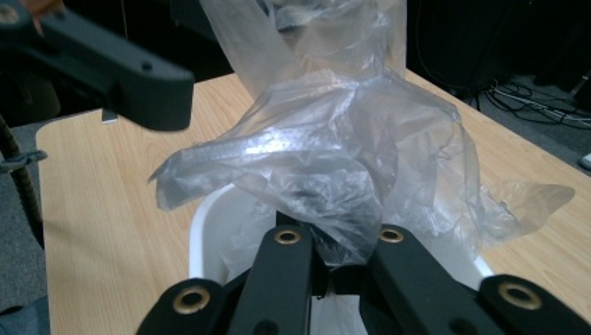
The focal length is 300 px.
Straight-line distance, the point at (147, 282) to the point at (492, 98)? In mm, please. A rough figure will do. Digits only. 2003
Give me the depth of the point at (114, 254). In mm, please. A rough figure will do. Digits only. 297
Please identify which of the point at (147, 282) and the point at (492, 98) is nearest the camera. point at (147, 282)
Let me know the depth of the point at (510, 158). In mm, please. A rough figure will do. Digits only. 415
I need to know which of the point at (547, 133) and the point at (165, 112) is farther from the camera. point at (547, 133)
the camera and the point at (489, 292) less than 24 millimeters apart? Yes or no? no
